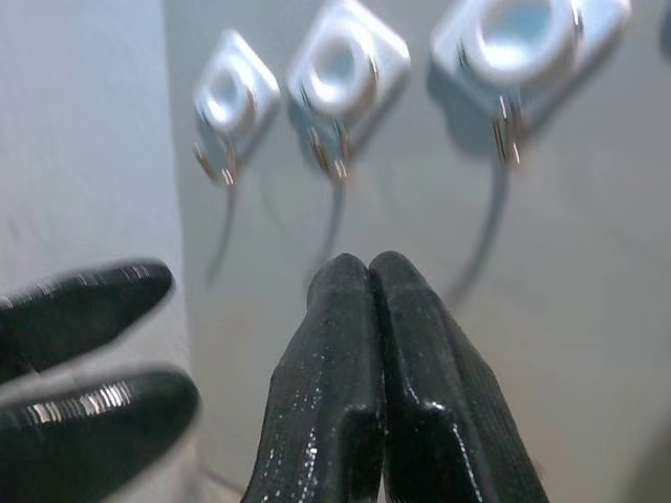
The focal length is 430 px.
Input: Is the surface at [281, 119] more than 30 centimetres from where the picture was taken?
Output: no
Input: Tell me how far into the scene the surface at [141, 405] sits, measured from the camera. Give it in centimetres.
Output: 9.5 centimetres
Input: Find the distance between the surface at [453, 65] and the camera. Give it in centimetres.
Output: 13.2 centimetres
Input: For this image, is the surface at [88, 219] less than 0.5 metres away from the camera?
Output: yes
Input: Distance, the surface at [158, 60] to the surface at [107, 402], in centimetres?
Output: 19.2 centimetres
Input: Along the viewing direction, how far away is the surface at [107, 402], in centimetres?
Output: 9.2 centimetres
